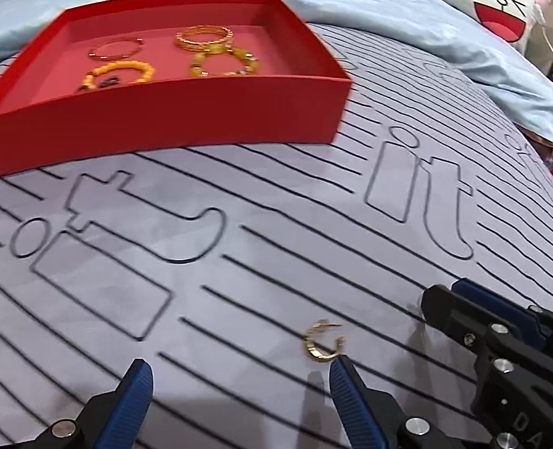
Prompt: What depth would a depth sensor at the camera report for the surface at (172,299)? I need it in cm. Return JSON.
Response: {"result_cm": 14.1}

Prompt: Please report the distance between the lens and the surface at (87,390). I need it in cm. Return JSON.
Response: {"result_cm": 10.9}

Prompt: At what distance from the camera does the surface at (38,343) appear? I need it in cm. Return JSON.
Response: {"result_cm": 11.5}

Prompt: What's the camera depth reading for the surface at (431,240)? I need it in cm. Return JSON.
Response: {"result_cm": 18.7}

